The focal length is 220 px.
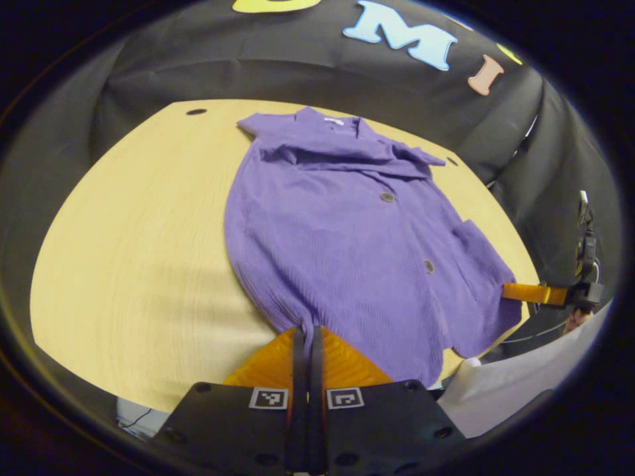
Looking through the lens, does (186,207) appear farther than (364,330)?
Yes

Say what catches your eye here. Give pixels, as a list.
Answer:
- pale sleeve [520, 383]

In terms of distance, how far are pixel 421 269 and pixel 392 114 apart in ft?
2.25

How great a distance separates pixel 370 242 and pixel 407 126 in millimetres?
708

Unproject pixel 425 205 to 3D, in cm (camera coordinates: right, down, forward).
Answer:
(17.9, -6.2, 31.4)

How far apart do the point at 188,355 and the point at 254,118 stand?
0.46 meters

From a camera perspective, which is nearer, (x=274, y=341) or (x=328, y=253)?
(x=274, y=341)

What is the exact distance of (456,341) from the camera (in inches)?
7.00

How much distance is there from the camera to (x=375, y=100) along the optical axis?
55.4cm

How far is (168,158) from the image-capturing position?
0.845 feet

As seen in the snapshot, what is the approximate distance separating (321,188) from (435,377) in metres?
0.29

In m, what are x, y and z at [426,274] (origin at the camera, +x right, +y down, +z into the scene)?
(0.130, 0.048, 0.224)

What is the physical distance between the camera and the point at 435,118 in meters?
0.60

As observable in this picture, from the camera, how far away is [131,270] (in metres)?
0.15

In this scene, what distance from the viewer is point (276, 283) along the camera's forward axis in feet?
0.57

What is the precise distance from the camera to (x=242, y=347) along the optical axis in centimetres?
13.8

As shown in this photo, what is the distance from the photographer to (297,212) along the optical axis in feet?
0.77

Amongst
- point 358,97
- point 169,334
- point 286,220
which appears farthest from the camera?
point 358,97
